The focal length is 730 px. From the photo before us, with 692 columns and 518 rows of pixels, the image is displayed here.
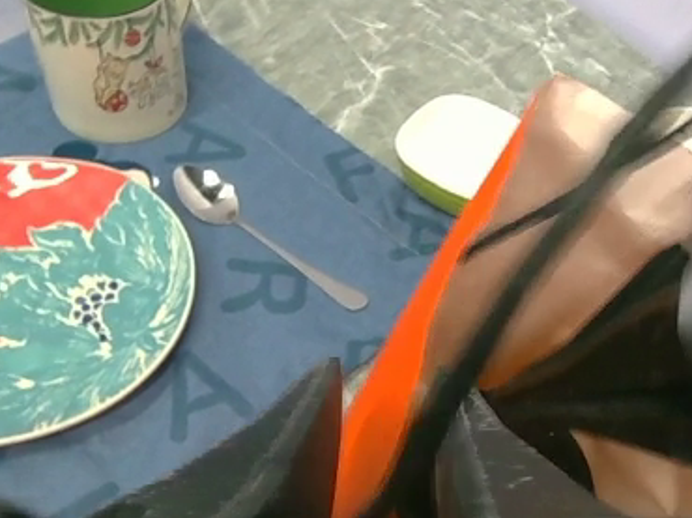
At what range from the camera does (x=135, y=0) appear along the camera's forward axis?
1.848ft

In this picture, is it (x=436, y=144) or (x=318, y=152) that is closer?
(x=436, y=144)

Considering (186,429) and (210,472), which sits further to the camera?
(186,429)

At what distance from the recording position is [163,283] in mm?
482

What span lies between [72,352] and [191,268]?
3.43 inches

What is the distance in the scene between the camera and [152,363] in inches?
17.21

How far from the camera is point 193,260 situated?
0.485 meters

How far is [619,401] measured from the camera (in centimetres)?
18.6

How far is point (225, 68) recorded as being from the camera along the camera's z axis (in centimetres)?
64.3

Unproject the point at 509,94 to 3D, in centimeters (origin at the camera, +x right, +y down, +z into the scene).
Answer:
(14.9, -14.9, 66.1)

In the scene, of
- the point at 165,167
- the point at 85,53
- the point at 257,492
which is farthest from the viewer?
the point at 165,167

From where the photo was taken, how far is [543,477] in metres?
0.086

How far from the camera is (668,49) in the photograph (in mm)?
742

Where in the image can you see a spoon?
(260, 234)

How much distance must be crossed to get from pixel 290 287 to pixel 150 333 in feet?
0.322

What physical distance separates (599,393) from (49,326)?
0.369m

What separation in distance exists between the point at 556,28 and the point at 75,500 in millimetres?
608

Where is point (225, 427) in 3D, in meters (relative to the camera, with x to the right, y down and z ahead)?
(-0.070, 0.099, 0.435)
